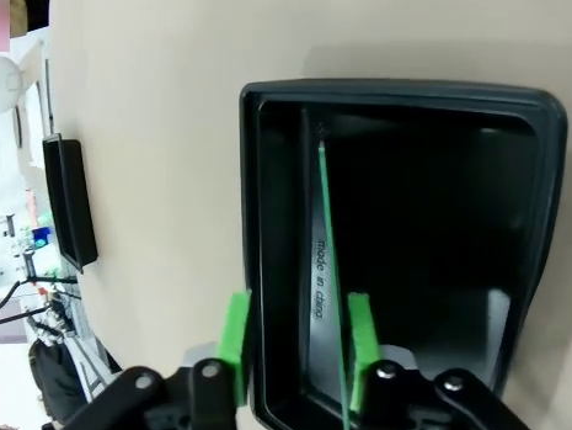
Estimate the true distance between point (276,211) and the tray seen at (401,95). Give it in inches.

3.7 in.

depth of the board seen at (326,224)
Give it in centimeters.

20.7 cm.

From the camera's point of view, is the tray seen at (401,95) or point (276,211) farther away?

Point (276,211).

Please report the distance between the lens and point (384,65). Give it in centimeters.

16.7 cm.

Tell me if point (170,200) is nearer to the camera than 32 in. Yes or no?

Yes.

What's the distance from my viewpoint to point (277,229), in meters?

0.213 m.

